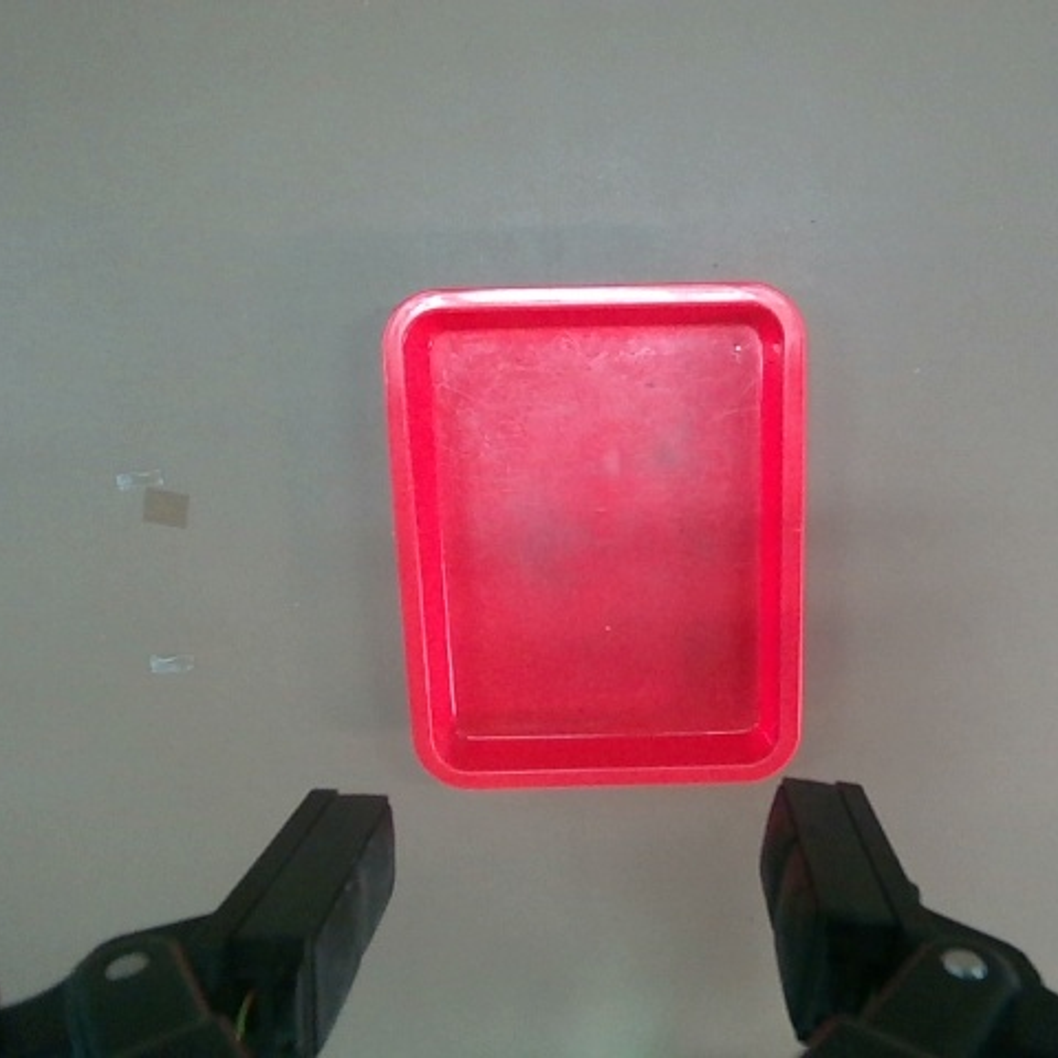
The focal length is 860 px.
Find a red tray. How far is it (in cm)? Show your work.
Location: (598, 441)
Opposite edges: (592, 289), (604, 783)
Size in pixels = sqrt((604 - 592)^2 + (783 - 289)^2) = 494 px
Real size: about 32.8 cm
Depth = focal length * real size / size in pixels = 860 * 32.8 / 494 = 57.1 cm
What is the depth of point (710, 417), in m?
0.565
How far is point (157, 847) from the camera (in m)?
0.625
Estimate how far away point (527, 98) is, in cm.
52.8
